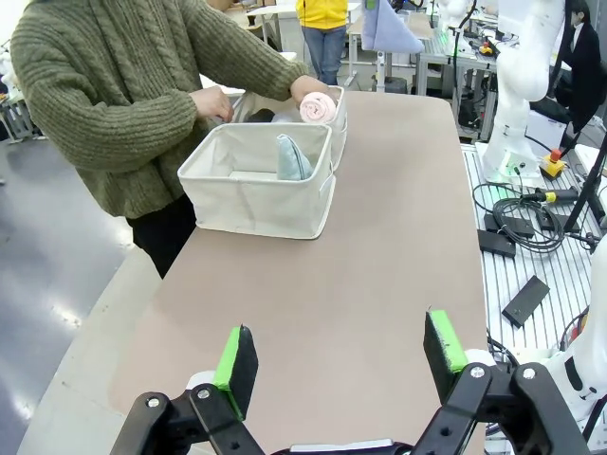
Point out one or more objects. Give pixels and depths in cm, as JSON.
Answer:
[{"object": "pale teal folded towel", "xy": [291, 157], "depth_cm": 58.3}, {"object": "pink rolled towel", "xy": [320, 108], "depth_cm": 75.1}]

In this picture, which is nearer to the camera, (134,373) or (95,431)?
(134,373)

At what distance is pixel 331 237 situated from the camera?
67.5cm

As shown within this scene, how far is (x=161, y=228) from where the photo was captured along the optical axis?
2.781 ft

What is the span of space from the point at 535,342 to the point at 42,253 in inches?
113.55

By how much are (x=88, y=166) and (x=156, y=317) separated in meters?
0.31

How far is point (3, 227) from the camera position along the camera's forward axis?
7.820 ft

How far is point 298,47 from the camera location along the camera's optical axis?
12.611 feet

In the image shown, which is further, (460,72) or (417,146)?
(460,72)

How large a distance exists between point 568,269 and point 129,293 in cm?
197.0

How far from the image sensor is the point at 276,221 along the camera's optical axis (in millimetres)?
662

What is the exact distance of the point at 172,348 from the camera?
0.53 metres

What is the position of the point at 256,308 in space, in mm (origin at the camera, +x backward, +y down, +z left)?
(-574, 132, 76)

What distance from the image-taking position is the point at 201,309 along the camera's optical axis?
0.58 metres

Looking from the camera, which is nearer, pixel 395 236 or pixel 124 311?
pixel 395 236

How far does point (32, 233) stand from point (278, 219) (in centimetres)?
273.0

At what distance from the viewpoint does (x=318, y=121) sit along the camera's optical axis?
0.77m

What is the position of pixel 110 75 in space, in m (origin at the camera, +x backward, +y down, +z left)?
(-0.558, -0.308, 0.376)
